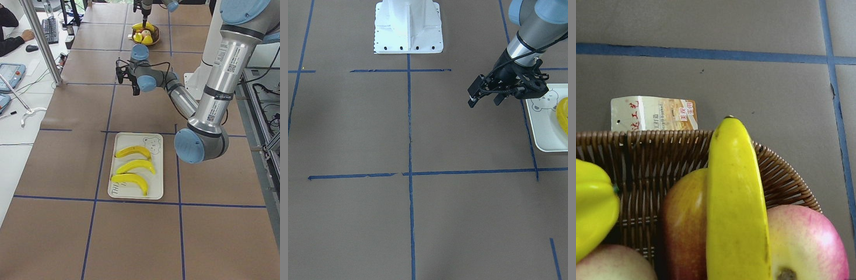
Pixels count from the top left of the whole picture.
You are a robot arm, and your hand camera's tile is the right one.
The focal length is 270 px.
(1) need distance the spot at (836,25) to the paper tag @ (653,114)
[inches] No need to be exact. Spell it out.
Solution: ten inches
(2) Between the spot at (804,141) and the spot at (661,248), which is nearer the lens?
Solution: the spot at (661,248)
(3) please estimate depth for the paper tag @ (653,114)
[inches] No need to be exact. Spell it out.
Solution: nine inches
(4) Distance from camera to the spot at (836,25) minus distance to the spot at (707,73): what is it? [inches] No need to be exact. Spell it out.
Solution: two inches
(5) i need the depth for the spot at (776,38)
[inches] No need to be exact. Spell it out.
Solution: twelve inches
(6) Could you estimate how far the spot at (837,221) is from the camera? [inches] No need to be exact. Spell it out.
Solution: eleven inches
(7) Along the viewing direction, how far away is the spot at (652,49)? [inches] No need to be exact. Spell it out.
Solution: ten inches
